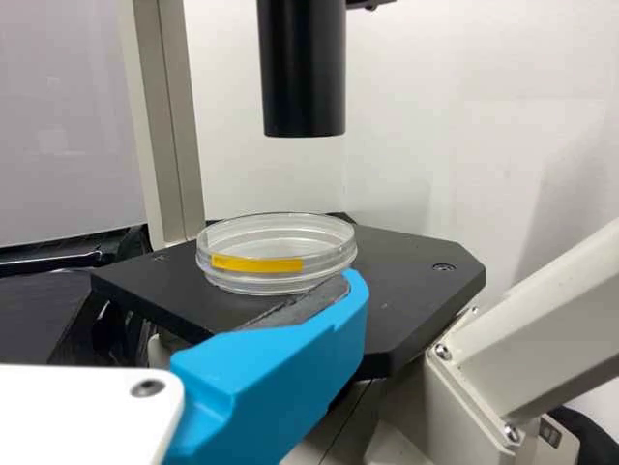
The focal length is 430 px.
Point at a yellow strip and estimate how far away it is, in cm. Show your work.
Pixel: (258, 264)
Edges: (210, 262), (303, 266)
Size in pixels = √((303 − 210)² + (266 − 262)²) = 93 px
Real size ≈ 4.7 cm
Depth = focal length × real size ÷ size in pixels = 430 × 4.7 ÷ 93 = 21.7 cm
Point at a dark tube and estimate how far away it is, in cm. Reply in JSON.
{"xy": [302, 78], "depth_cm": 21.1}
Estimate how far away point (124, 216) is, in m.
0.401
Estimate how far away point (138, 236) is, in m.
0.405
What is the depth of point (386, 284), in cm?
22.0
